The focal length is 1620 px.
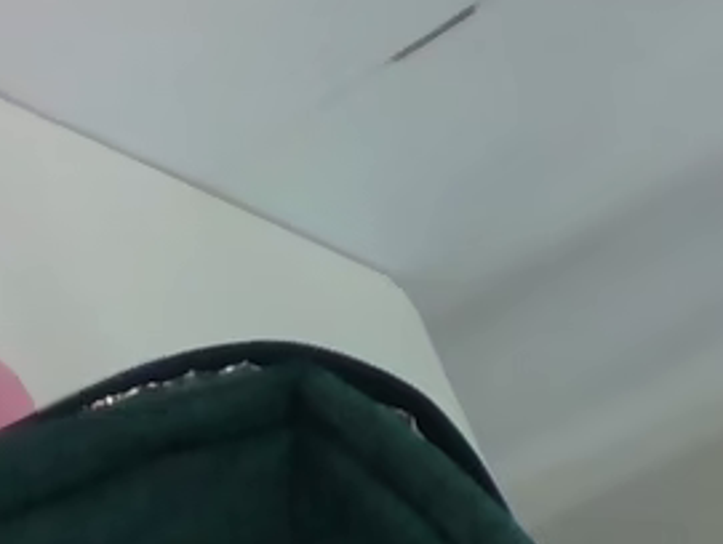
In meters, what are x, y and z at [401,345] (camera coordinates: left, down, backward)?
(-0.021, 0.039, -0.869)

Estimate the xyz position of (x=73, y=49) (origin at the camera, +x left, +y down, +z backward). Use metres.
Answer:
(0.101, -0.078, -0.582)

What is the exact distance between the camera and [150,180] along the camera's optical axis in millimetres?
676

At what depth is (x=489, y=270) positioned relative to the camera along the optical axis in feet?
3.141

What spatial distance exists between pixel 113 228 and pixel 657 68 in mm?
299

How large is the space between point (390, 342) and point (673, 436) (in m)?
0.818

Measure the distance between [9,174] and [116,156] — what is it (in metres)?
0.088

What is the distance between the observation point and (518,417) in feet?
4.258

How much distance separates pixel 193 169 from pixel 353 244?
0.163 metres

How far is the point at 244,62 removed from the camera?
2.082 ft

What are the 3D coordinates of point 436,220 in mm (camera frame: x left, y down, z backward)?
(-39, -27, -856)

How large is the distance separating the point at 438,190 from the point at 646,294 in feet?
1.156

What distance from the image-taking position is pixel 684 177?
0.944m

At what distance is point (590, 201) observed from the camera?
921mm

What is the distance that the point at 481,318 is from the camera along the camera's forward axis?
1.035 metres

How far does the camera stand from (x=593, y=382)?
50.94 inches

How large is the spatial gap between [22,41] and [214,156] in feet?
0.466

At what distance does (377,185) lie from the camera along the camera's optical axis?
78.7 cm
